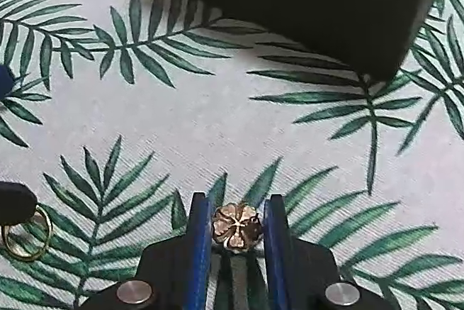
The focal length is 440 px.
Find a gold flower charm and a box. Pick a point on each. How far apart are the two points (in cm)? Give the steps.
Gold flower charm: at (237, 229), depth ≈ 12.8 cm
Box: at (351, 8), depth ≈ 16.9 cm
Gap across the image ≈ 8.9 cm
Depth gap = 16.9 - 12.8 = 4.1 cm
Distance = √(gap across the image² + depth gap²) = √(8.9² + 4.1²) = 9.8 cm
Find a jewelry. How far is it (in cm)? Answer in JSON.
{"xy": [13, 248], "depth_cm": 13.6}
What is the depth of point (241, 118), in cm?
17.5
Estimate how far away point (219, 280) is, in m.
0.132
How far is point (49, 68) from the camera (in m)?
0.194
